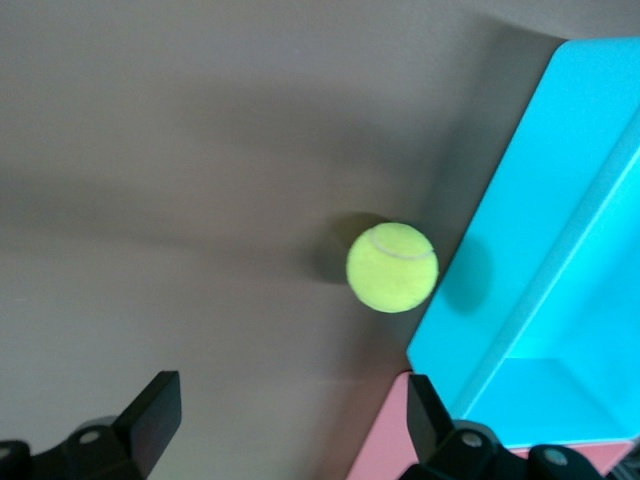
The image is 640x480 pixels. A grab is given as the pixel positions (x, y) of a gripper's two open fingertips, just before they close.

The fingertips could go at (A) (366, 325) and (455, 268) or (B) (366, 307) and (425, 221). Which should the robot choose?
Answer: B

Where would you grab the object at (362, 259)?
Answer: [[338, 277], [436, 249]]

